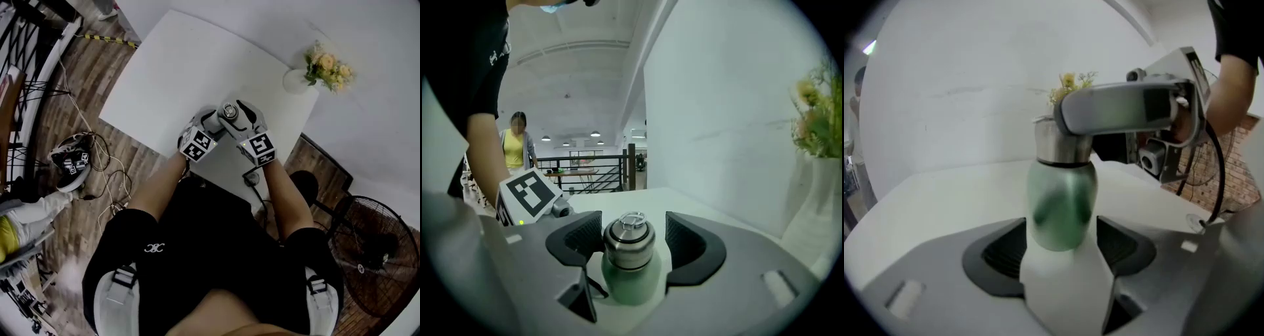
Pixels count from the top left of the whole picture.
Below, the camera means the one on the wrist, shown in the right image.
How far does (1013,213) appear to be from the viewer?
0.18 meters

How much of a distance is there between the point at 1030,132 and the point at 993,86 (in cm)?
23.4

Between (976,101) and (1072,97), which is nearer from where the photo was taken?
(1072,97)

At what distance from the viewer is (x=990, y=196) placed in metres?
0.22

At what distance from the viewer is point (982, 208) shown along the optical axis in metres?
0.18

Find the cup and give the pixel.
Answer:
(1061,203)

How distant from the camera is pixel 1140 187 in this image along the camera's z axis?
0.25m

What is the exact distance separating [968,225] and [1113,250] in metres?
0.20

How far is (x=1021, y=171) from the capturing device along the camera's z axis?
1.140ft

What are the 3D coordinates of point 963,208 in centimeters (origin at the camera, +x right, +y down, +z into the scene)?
(-17.9, 7.9, 17.2)

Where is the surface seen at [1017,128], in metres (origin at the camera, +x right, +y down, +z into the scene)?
(-0.145, -0.158, 0.407)

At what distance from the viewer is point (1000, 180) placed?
11.20 inches

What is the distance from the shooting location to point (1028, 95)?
0.38m

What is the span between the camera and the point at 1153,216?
5.74 inches

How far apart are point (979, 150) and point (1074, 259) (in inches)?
17.74

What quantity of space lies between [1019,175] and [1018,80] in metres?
0.36

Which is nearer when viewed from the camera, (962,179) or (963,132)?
(962,179)

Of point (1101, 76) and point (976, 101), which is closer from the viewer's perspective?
point (976, 101)
